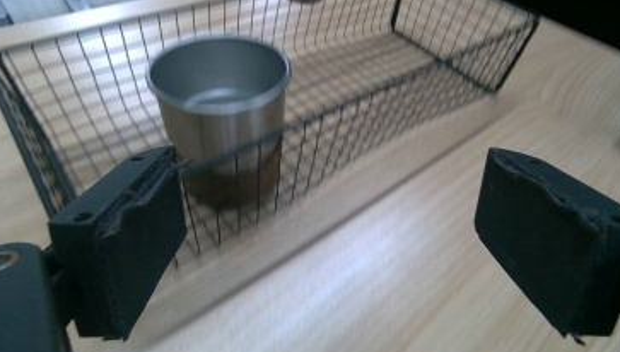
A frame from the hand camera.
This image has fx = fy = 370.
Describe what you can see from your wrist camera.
A black wire mesh basket sits on a light wood-grain surface, with a grey metal cup inside it. Your two dark gripper fingers are open at the left and right of the view. The image is a little blurry.

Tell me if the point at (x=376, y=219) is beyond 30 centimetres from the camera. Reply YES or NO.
NO

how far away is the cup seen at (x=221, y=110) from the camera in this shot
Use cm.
18.1 centimetres

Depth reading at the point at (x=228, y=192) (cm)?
23.0 centimetres

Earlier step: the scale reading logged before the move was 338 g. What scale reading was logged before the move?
The logged scale reading was 338 g.

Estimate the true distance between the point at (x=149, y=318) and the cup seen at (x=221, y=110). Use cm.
11.8 centimetres

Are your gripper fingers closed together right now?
No, they are apart.

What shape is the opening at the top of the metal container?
It is round.

